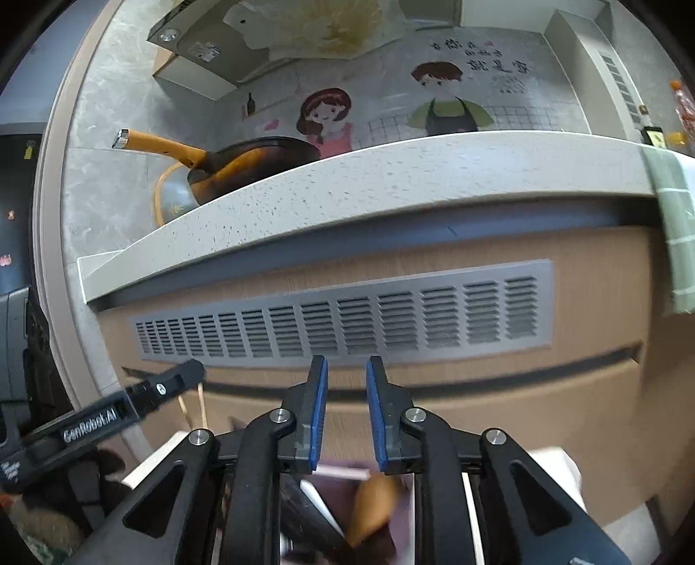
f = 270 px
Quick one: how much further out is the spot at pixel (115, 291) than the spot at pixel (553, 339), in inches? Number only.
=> 6.3
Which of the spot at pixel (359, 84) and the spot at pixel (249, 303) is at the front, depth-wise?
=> spot at pixel (249, 303)
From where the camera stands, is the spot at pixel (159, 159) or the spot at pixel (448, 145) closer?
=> spot at pixel (448, 145)
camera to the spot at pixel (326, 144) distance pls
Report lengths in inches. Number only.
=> 29.9
